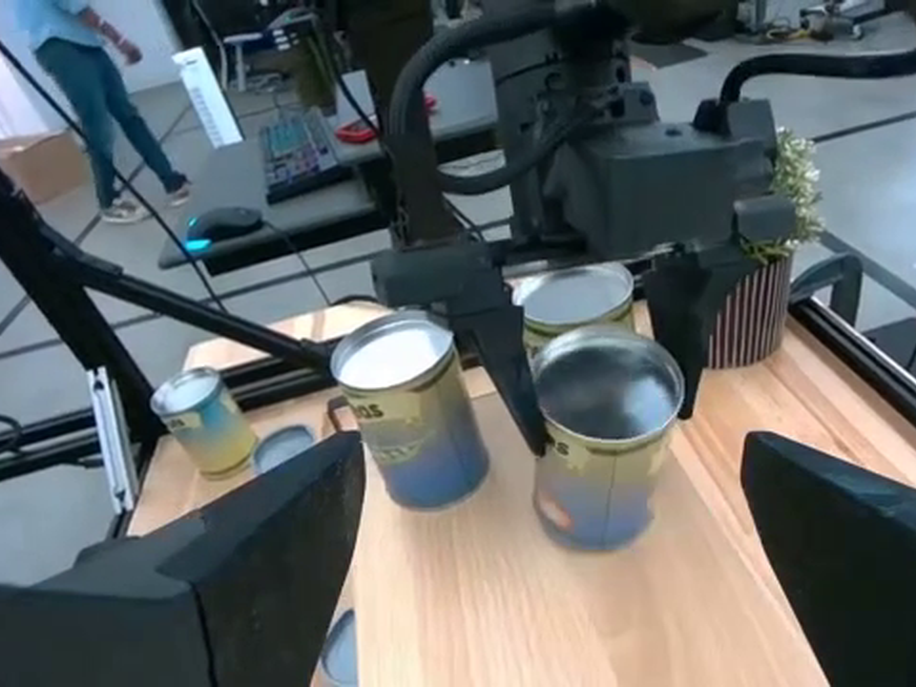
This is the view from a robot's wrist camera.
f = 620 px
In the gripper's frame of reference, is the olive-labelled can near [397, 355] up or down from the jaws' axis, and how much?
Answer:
You'd move 6.5 cm down.
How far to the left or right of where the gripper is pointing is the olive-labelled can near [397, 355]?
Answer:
My estimate is 6.8 cm to the left.
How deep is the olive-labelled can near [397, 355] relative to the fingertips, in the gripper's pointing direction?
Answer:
Close to 21.4 cm.
